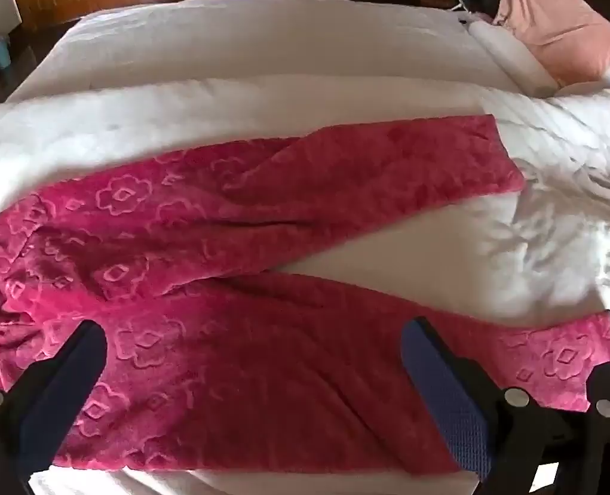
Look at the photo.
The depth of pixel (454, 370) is nine centimetres.
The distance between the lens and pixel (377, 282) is forty-five centimetres.
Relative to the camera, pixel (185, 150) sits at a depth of fifty-one centimetres.
